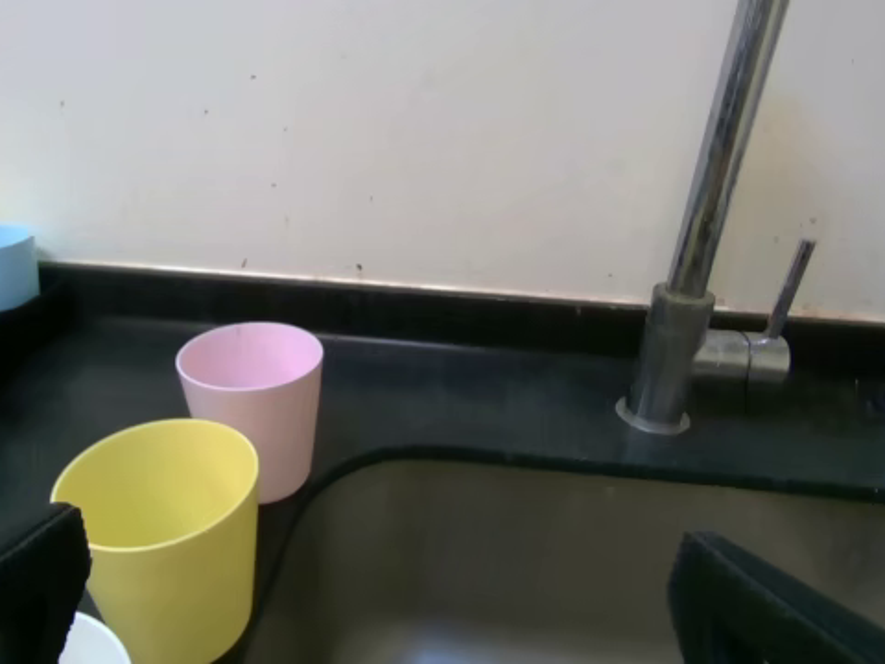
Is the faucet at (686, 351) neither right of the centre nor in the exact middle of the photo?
no
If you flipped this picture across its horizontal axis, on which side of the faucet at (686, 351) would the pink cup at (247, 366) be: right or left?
left
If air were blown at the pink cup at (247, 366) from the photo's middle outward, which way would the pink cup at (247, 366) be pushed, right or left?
left
